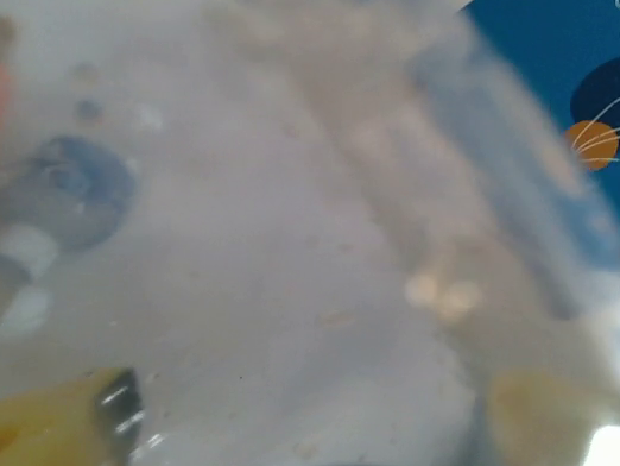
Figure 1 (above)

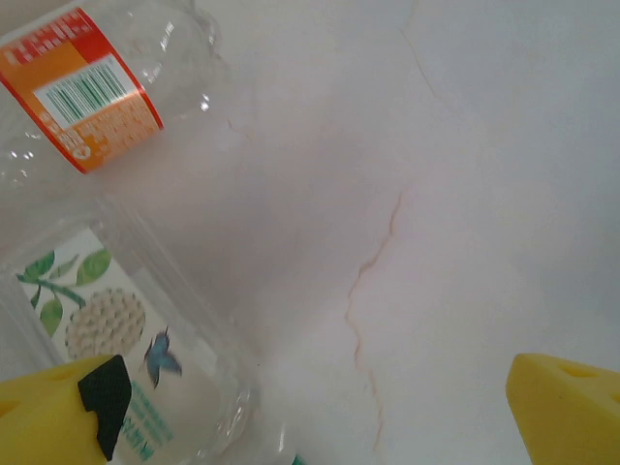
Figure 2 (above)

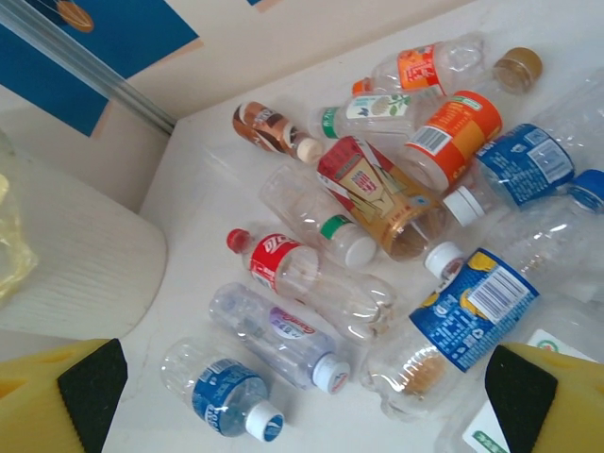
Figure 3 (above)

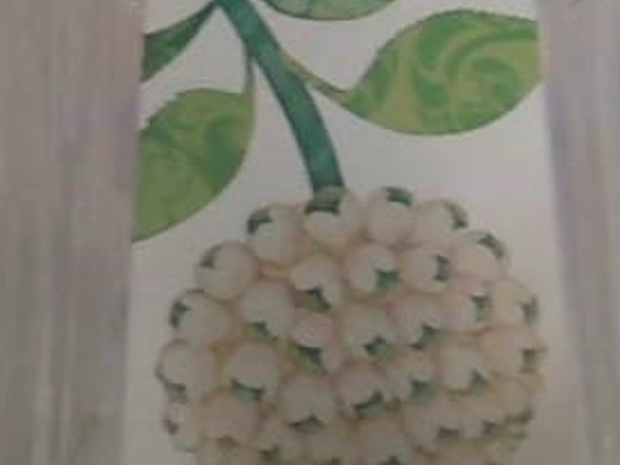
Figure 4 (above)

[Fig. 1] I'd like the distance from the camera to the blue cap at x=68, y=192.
Measured from the camera, the blue cap at x=68, y=192 is 26 cm away.
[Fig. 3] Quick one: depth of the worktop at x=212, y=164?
The estimated depth of the worktop at x=212, y=164 from the camera is 67 cm.
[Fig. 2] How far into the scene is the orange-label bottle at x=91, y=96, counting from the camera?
The depth at the orange-label bottle at x=91, y=96 is 15 cm.
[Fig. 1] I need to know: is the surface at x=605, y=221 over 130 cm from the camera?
No
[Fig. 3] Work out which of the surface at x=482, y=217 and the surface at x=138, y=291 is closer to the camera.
Of the surface at x=482, y=217 and the surface at x=138, y=291, nearest the camera position is the surface at x=482, y=217.
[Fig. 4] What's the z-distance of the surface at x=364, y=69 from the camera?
The surface at x=364, y=69 sits 8 cm from the camera.
